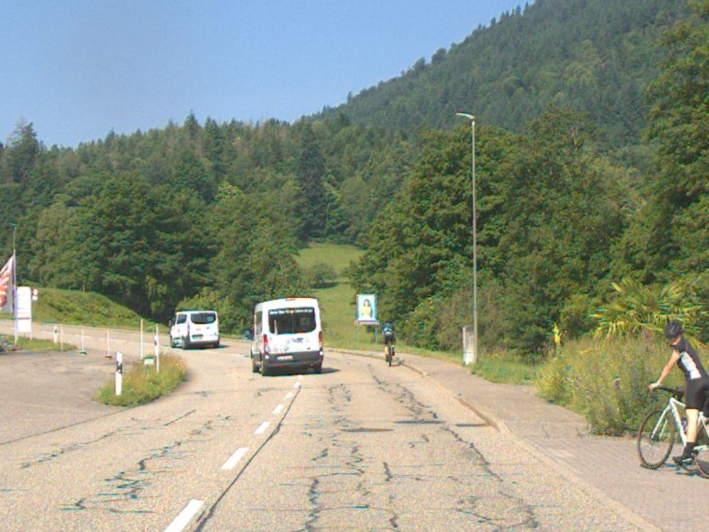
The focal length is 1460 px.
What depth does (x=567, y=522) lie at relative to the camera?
37.8 feet

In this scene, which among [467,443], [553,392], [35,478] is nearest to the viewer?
[35,478]

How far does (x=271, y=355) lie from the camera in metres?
47.3

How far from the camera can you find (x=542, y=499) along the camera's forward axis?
13002mm

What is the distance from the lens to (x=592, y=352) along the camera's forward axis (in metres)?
27.0

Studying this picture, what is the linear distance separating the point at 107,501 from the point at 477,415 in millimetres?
12100

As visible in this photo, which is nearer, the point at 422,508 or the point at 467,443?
the point at 422,508

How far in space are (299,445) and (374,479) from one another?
12.9 feet

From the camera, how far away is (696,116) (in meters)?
70.3

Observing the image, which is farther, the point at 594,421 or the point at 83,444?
the point at 594,421

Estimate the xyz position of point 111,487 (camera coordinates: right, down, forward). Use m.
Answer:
(-2.36, 2.05, 14.13)

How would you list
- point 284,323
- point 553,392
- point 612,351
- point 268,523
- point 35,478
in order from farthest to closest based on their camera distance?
point 284,323
point 553,392
point 612,351
point 35,478
point 268,523

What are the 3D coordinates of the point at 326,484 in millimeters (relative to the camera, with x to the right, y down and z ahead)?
(-271, 2023, 14097)

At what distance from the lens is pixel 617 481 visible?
562 inches

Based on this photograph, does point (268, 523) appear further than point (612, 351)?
No

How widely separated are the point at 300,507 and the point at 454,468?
149 inches

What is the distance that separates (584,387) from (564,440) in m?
7.00

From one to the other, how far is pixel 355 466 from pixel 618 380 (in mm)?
6700

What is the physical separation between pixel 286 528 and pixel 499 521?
5.81 ft

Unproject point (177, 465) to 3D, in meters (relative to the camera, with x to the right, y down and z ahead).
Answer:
(-1.99, 2.13, 16.30)

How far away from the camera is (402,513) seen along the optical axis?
1203 centimetres

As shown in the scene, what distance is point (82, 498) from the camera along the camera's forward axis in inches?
521

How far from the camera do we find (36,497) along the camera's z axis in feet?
44.2
